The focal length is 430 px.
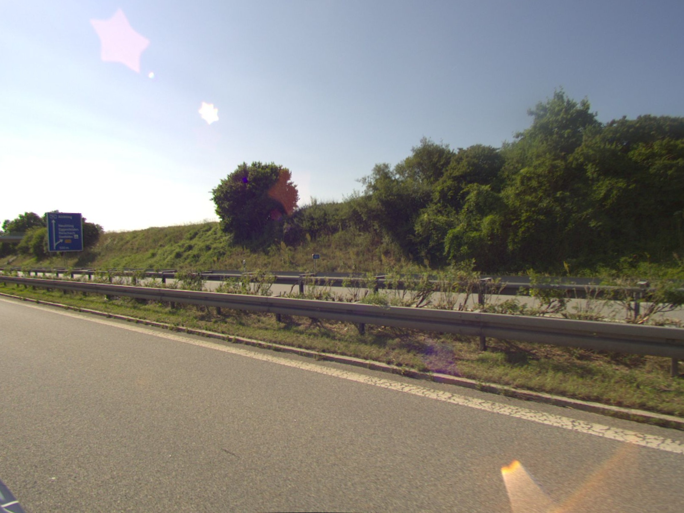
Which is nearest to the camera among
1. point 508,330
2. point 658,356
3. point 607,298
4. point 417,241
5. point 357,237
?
point 658,356

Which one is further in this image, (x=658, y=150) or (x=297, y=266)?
(x=297, y=266)

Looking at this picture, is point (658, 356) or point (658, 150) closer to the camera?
point (658, 356)

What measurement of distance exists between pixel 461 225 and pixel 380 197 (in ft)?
18.9

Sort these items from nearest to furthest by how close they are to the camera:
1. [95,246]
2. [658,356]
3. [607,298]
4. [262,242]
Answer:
[658,356] → [607,298] → [262,242] → [95,246]

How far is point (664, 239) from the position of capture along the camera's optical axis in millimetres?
19306

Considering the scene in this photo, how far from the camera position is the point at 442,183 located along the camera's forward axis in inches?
991

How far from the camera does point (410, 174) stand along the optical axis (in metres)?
28.5

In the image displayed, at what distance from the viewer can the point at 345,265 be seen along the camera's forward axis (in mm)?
28326

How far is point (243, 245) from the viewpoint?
38.6 metres

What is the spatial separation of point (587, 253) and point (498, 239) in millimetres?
3830

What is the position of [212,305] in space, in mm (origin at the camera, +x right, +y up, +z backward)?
(-2799, -1034, -9013)

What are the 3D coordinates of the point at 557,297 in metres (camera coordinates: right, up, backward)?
(3.07, -0.57, -6.33)

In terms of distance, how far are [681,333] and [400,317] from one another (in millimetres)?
3072

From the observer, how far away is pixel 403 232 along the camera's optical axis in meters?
26.3

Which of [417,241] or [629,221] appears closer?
[629,221]

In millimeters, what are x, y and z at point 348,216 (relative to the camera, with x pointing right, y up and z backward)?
(447, 2919, -32038)

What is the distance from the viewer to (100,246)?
6264cm

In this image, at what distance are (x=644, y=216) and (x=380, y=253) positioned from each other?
13631 mm

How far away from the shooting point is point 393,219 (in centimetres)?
2678

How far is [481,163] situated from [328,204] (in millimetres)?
15082

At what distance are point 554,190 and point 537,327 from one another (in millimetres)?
19109

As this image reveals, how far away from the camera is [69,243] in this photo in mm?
62912
